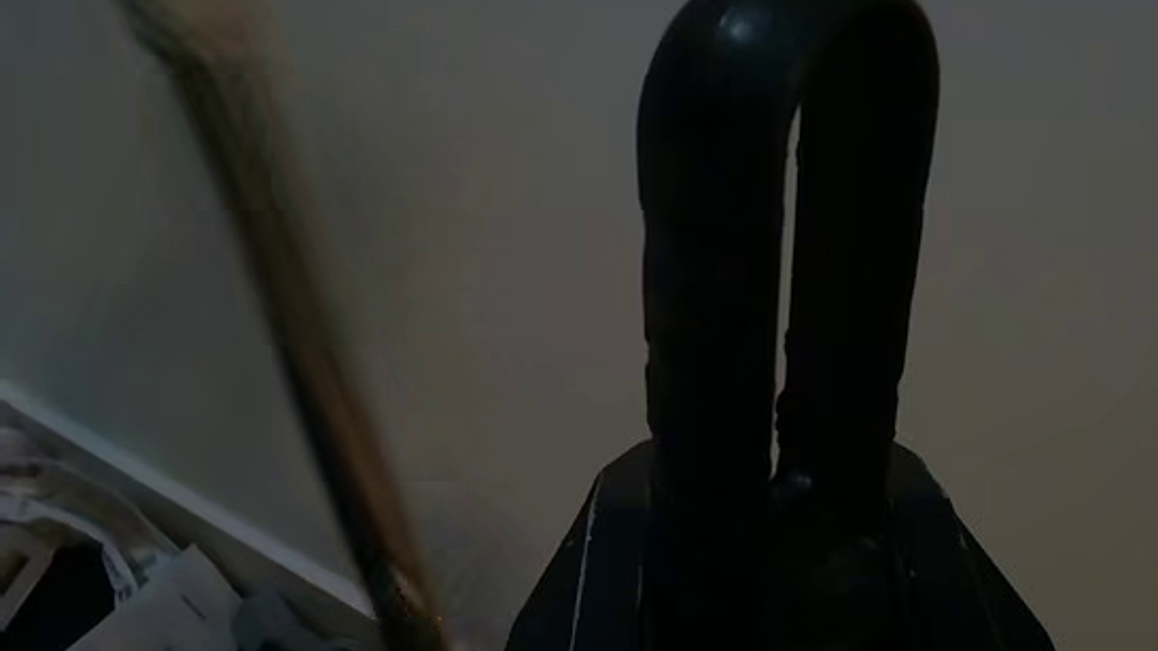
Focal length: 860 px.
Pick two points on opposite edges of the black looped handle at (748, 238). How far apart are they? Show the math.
Actual size ≈ 2.2 cm
Edge pixels: (647, 238), (919, 238)
Apparent size = 919 - 647 = 272 px
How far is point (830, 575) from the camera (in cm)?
7.1
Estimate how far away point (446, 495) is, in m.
0.513
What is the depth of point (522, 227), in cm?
40.4
